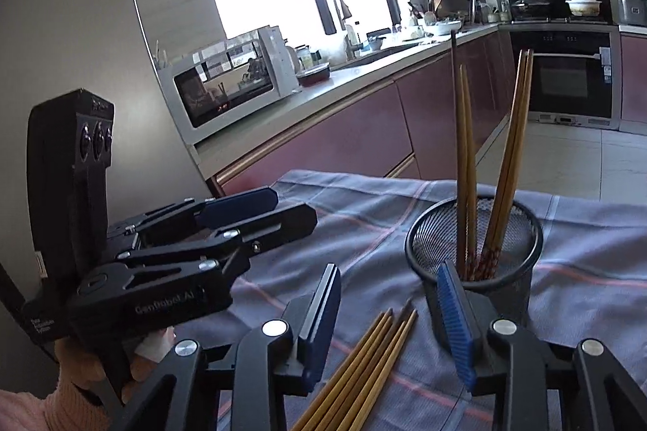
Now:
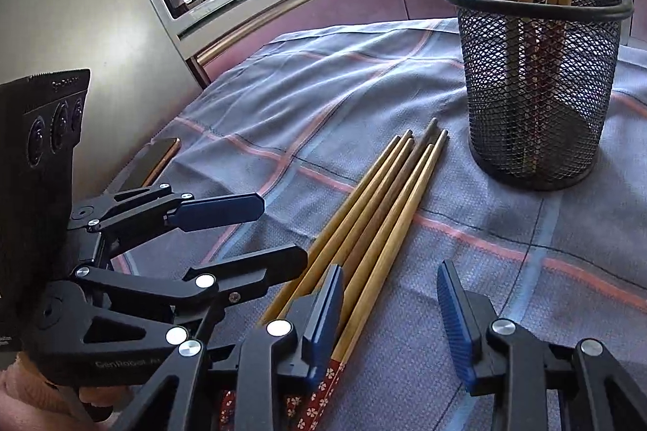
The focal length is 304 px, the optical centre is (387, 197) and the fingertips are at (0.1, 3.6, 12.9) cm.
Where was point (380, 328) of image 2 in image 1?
out of view
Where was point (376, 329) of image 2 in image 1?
out of view
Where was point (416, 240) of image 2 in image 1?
[389, 390]
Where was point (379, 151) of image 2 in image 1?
[369, 323]
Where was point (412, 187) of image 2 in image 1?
[389, 354]
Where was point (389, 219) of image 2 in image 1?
[372, 376]
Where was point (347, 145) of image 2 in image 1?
[346, 314]
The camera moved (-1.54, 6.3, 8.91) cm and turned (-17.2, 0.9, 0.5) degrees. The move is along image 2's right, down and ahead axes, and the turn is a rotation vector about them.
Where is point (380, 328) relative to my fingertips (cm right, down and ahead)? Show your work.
Match in image 1: out of view, so can't triangulate
Depth by eye ≈ 12.4 cm
Right of the camera ≈ -0.3 cm
Down from the camera ≈ 5.7 cm
From the fingertips = (right, down, depth) − fingertips = (-0.3, 5.7, 12.4) − (0.1, 3.6, 12.9) = (-0.4, 2.1, -0.5) cm
Is that point where the fingertips would close? no
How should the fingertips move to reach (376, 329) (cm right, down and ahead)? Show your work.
Match in image 1: out of view, so can't triangulate
Depth by eye ≈ 12.4 cm
Right of the camera ≈ -0.5 cm
Down from the camera ≈ 5.8 cm
From the fingertips = (right, down, depth) − fingertips = (-0.5, 5.8, 12.4) − (0.1, 3.6, 12.9) = (-0.6, 2.2, -0.5) cm
Is that point where the fingertips would close? no
